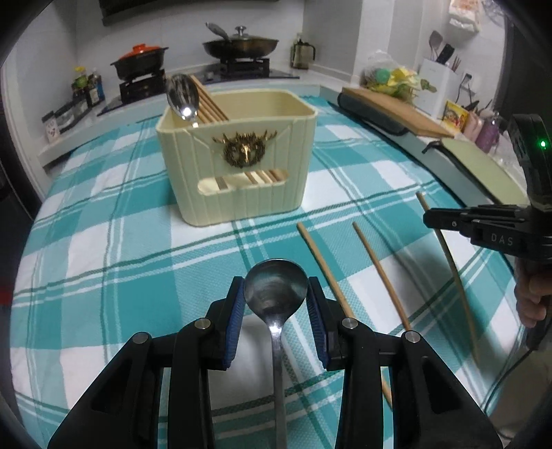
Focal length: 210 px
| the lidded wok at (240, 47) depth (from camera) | 57.1 centimetres. |
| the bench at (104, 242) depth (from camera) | 21.8 centimetres. |
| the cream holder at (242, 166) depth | 19.7 centimetres. |
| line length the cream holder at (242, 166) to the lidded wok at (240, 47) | 72.4 centimetres. |
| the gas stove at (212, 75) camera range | 58.8 centimetres. |
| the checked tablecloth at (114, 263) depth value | 20.1 centimetres. |
